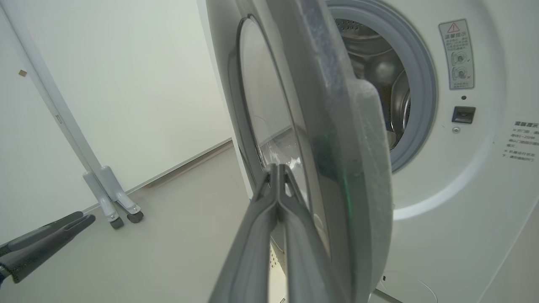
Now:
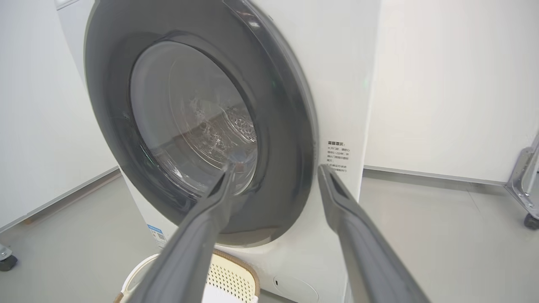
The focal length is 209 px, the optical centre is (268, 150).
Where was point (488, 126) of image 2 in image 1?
out of view
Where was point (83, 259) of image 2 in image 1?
[192, 221]
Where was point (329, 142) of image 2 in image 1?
[517, 123]
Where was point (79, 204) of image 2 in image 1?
[186, 175]
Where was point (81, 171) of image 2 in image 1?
[187, 148]
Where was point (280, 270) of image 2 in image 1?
[395, 266]
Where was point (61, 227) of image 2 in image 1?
[173, 192]
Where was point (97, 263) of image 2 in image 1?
[203, 226]
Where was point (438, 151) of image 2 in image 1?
out of view
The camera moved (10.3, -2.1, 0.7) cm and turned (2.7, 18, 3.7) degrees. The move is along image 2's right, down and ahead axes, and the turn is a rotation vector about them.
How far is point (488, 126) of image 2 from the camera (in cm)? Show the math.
In image 1: out of view, so can't triangulate
Estimated depth ≈ 67.7 cm
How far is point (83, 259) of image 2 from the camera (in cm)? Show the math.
In image 1: (192, 221)
Lens distortion: too large to triangulate
Estimated depth ≈ 67.2 cm
